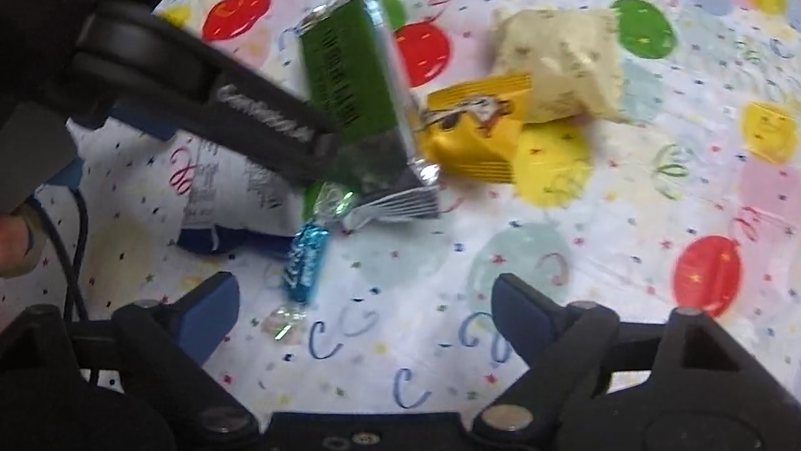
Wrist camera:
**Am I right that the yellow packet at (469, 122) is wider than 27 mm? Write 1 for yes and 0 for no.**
1

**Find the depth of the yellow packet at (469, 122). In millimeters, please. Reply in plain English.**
197 mm, roughly.

